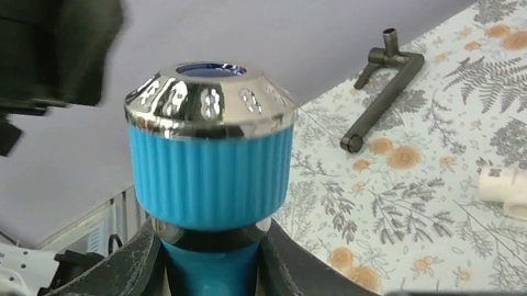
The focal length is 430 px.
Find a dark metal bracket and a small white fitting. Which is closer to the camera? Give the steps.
Dark metal bracket: at (381, 57), depth ≈ 67.1 cm
Small white fitting: at (520, 191), depth ≈ 41.2 cm
Comparison: 41.2 < 67.1
Answer: small white fitting
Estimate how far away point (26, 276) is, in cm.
49.0
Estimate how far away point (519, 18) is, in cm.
60.9
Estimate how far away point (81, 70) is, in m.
0.210
